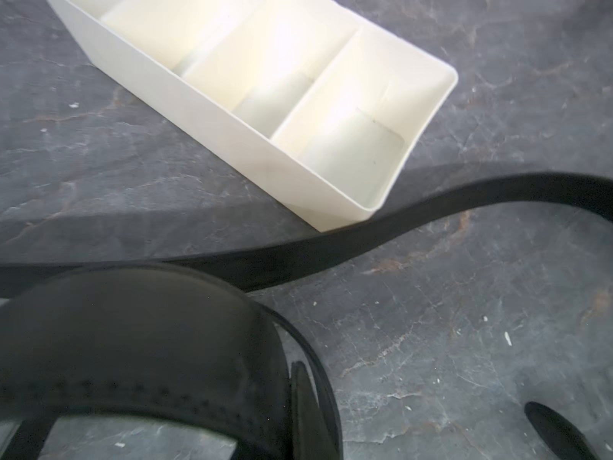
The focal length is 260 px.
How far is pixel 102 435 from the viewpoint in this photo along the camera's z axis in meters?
0.169

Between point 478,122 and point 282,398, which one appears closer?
point 282,398

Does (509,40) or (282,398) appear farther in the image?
(509,40)

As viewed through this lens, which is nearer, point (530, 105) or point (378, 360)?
point (378, 360)

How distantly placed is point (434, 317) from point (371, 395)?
74 millimetres

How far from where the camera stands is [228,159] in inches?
8.63

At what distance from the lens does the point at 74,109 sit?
0.219 meters

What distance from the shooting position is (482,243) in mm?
233

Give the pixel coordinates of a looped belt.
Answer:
[122, 350]

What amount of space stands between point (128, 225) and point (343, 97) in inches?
8.88

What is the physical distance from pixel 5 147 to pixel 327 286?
13.48 inches

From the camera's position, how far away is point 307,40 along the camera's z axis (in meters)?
0.237

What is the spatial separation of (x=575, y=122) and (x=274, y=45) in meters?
0.318

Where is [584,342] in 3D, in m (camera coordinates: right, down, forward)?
(0.213, 0.081, 0.219)

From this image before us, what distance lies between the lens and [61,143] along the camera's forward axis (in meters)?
0.222

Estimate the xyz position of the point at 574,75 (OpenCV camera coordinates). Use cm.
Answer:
(28.5, -15.5, 30.3)

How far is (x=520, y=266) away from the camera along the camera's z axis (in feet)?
0.757

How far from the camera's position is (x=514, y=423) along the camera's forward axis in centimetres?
20.1
